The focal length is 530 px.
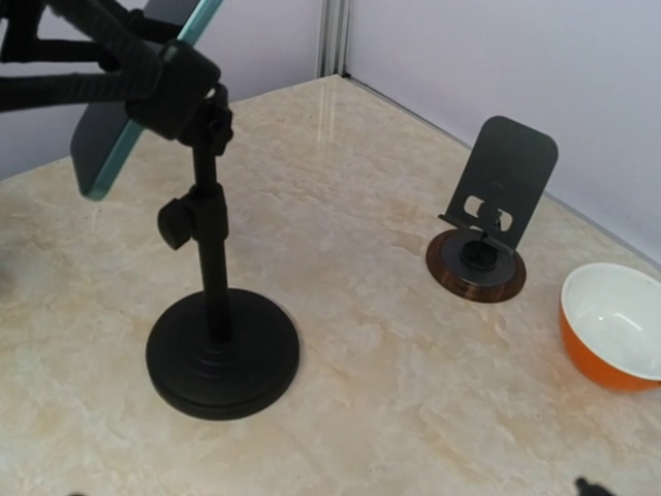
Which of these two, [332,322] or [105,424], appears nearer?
[105,424]

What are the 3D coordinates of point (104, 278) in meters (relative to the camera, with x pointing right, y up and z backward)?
(-0.189, -0.026, -0.432)

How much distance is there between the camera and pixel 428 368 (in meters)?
0.39

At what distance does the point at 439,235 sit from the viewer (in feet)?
1.63

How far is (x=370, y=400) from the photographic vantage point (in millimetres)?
365

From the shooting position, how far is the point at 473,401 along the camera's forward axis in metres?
0.37

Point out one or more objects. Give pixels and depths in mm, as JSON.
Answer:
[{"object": "clamp", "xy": [177, 79], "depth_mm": 189}, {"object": "black round-based pole stand", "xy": [221, 351], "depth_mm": 365}]

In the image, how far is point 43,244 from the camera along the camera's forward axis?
457 mm

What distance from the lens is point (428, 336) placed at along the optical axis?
0.41 m

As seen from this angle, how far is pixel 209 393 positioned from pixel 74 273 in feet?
0.60

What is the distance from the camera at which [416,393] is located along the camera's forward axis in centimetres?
37.2

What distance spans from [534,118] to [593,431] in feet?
1.23

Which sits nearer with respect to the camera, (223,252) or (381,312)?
(223,252)

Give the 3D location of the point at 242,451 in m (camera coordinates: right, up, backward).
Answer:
(-0.054, -0.132, -0.328)

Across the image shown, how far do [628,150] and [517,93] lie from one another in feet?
0.48

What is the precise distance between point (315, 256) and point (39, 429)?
265mm

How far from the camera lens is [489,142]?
41.3 cm

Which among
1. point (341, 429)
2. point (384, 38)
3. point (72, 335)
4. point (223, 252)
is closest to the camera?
point (223, 252)
